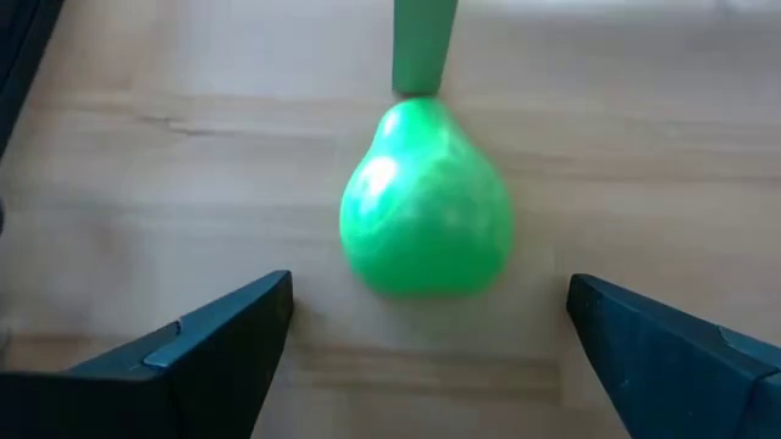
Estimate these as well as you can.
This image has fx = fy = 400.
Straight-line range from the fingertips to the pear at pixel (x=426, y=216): 2.7 centimetres.
